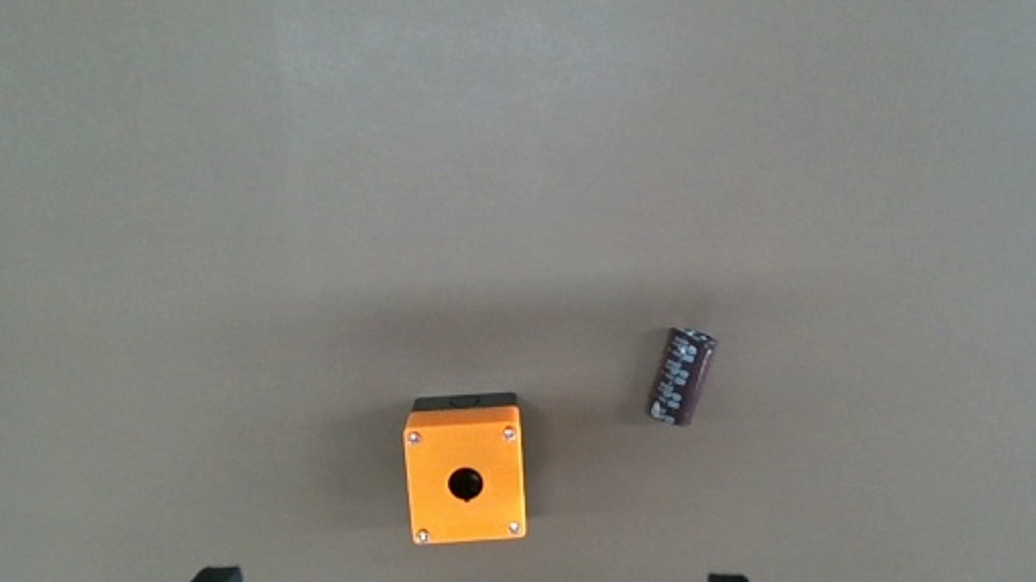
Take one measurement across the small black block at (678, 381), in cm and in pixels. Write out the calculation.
Physical size: about 6.5 cm
Edges: (665, 423), (695, 330)
Apparent size = sqrt((695 - 665)^2 + (423 - 330)^2) = 98 px
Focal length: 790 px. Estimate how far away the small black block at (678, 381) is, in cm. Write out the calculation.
Distance from the camera = focal length * physical size / apparent size = 790 * 6.5 / 98 = 52.4 cm
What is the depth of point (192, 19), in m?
0.486
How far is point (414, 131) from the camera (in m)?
0.504
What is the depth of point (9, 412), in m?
0.531
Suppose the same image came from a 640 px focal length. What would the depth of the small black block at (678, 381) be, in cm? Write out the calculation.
Distance from the camera = focal length * physical size / apparent size = 640 * 6.5 / 98 = 42.4 cm
